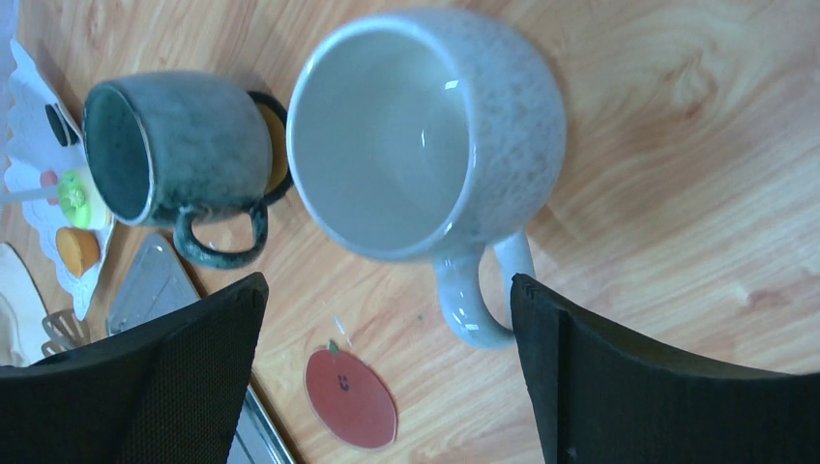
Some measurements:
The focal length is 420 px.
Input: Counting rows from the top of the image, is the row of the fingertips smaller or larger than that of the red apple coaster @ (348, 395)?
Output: Smaller.
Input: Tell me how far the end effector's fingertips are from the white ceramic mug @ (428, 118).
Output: 91 millimeters.
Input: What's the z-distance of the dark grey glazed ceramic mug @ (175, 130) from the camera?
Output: 216 millimeters.
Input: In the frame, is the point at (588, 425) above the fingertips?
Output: No.
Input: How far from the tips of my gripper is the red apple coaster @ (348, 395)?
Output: 188 millimeters.
